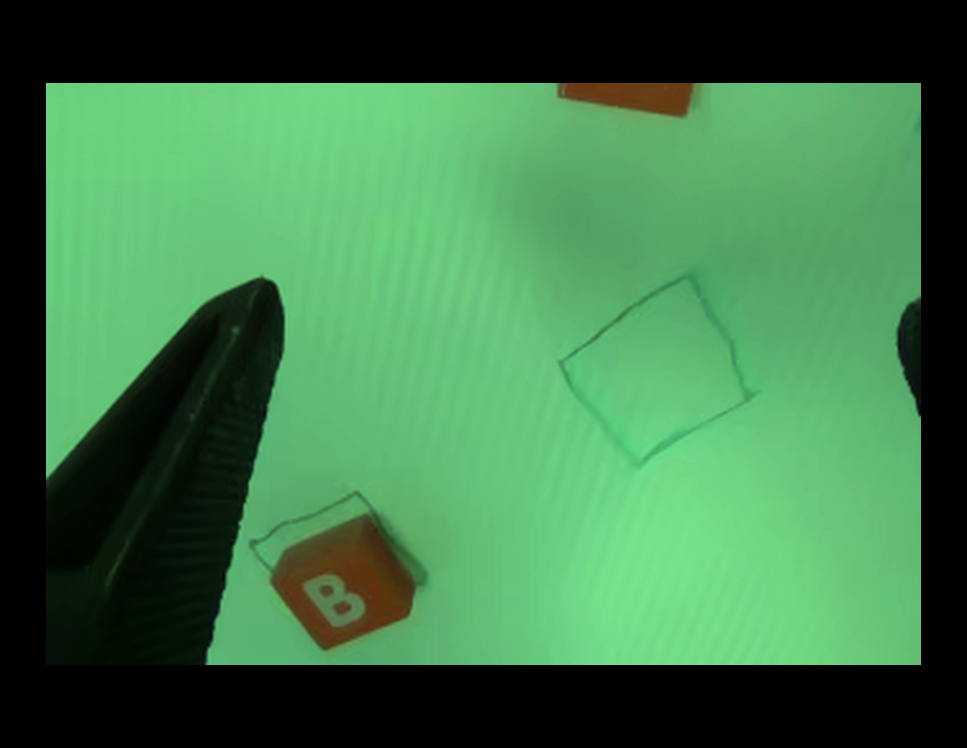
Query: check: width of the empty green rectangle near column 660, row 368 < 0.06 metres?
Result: yes
